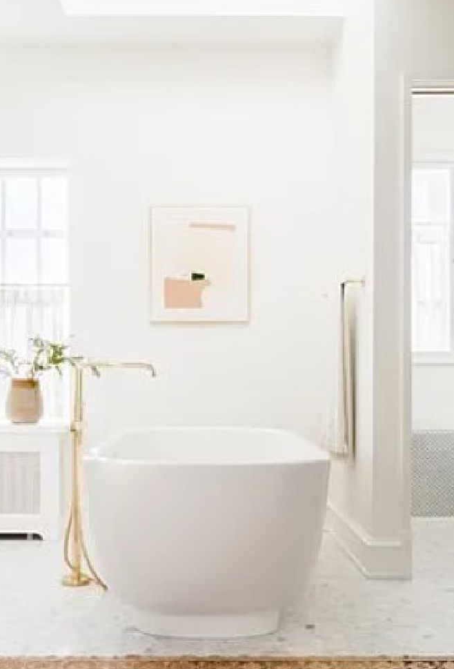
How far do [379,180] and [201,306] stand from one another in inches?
60.3

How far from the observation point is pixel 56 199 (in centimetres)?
591

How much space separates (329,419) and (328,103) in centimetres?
178

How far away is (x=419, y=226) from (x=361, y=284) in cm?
250

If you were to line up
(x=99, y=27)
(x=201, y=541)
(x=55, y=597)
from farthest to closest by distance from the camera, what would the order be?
(x=99, y=27) > (x=55, y=597) > (x=201, y=541)

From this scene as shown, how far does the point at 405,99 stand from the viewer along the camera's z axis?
14.4 feet

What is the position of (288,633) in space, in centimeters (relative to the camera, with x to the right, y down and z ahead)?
(21, 104, 365)

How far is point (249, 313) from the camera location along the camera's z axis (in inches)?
222

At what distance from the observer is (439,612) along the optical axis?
155 inches

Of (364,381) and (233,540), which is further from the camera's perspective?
(364,381)

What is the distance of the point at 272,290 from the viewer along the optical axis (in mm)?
5663

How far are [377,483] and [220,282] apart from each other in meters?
1.65

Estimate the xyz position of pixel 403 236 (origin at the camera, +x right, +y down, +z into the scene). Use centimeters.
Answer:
(75, -42, 443)

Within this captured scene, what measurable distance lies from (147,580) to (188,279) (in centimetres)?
237

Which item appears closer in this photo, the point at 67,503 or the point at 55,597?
the point at 55,597

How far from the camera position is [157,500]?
3.48 meters

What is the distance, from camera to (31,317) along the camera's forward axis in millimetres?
5812

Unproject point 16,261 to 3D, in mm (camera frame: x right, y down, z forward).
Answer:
(-1208, -419, 5885)

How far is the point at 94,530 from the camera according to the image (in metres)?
3.65

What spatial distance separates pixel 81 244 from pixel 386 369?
2012mm

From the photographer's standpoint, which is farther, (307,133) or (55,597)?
(307,133)

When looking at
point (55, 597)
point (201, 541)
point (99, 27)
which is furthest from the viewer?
point (99, 27)

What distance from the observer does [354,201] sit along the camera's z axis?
4935 mm
